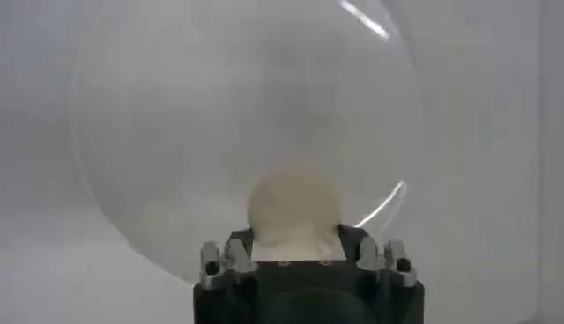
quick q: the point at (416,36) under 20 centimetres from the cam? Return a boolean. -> false
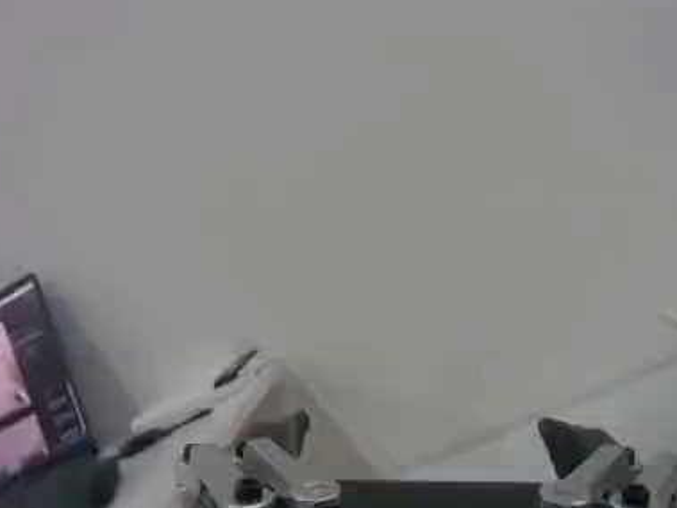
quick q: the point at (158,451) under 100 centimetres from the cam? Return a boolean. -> true
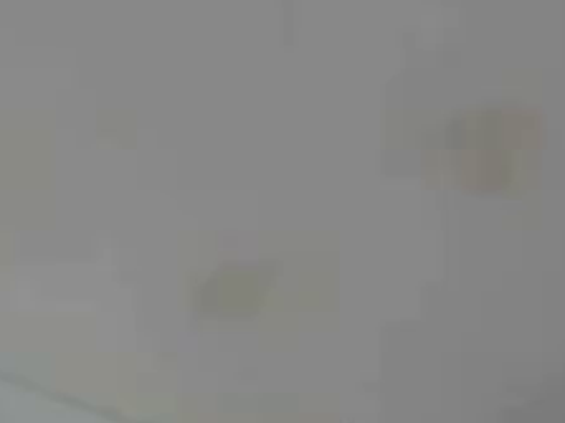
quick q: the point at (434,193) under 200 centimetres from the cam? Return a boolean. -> true
